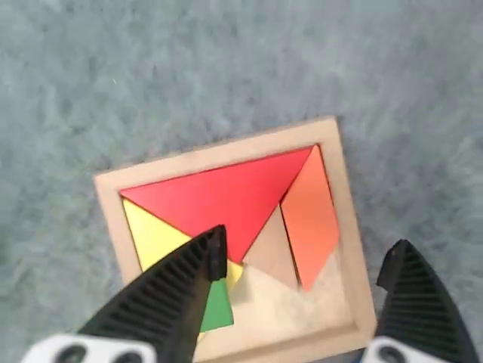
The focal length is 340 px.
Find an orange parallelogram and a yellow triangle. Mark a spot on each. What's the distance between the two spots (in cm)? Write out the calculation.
Orange parallelogram: pixel (310, 219), depth ≈ 17.1 cm
Yellow triangle: pixel (155, 235), depth ≈ 16.8 cm
Gap across the image ≈ 7.7 cm
Depth gap = 17.1 - 16.8 = 0.3 cm
Distance = sqrt(gap across the image^2 + depth gap^2) = sqrt(7.7^2 + 0.3^2) = 7.7 cm
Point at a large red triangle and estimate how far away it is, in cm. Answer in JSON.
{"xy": [227, 197], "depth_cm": 16.7}
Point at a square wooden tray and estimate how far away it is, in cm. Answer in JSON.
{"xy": [227, 149], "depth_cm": 16.5}
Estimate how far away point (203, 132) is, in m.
0.17
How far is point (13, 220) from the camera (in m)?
0.18
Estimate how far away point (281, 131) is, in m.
0.17
